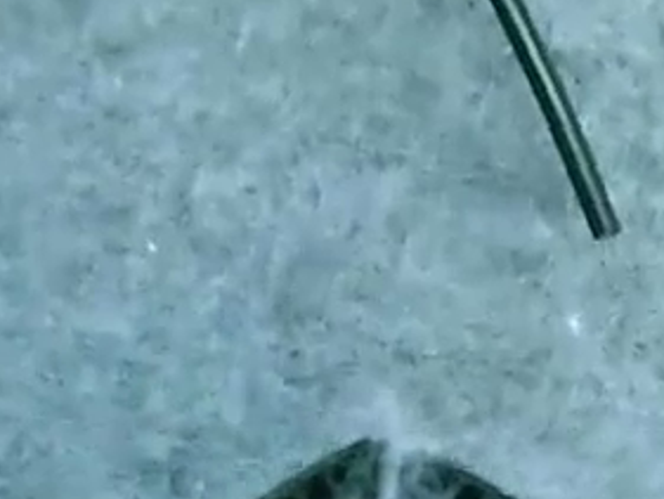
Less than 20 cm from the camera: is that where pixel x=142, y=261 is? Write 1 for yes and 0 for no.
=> 1
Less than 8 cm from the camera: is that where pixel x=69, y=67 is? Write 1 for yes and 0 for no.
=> 0
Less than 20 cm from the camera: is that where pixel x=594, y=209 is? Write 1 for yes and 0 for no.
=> 1
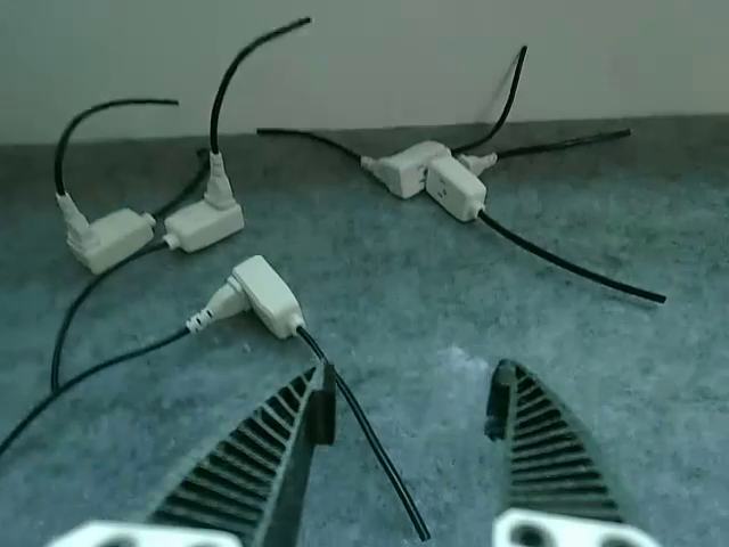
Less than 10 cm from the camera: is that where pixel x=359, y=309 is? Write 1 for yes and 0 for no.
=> 0
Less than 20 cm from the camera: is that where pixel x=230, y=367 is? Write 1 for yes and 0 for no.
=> 0
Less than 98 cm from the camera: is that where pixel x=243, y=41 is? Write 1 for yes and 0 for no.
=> 1
